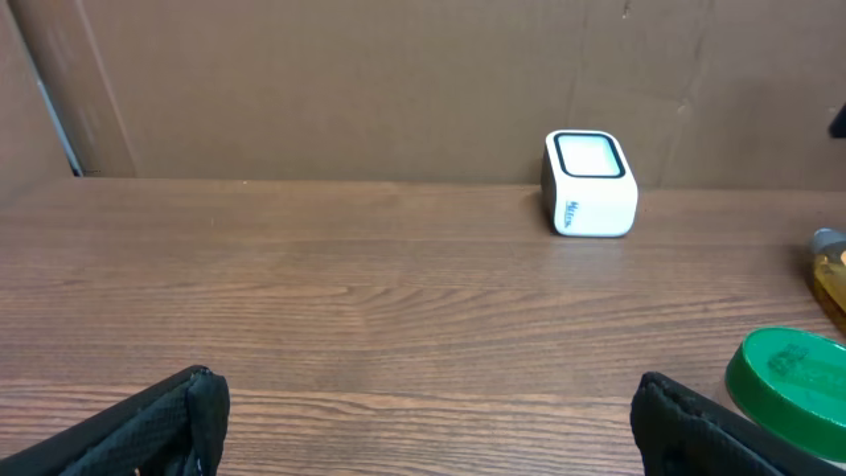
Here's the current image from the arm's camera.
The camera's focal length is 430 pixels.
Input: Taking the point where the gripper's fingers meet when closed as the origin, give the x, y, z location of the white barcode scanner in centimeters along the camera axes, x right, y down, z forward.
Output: (18.2, -9.3, 37.6)
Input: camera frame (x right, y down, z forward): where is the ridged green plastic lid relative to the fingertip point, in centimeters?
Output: (18.2, 3.3, 11.7)
